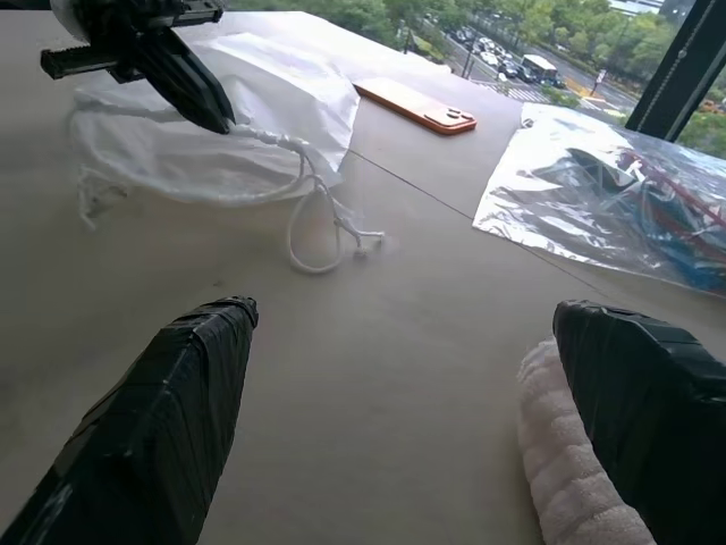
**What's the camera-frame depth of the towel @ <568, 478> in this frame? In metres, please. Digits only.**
0.165

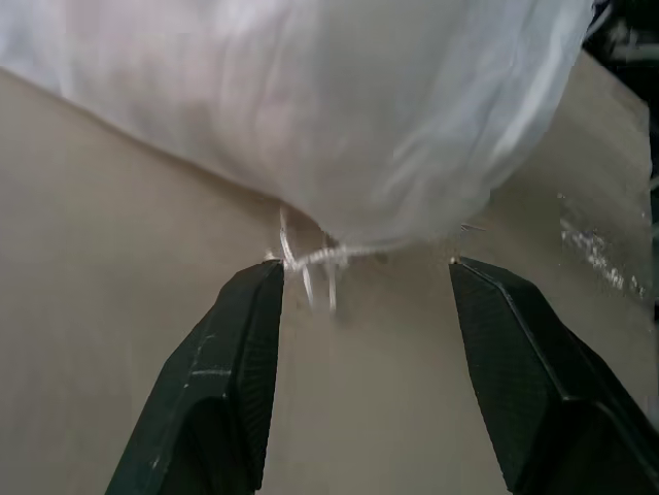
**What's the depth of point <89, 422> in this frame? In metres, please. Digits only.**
0.106

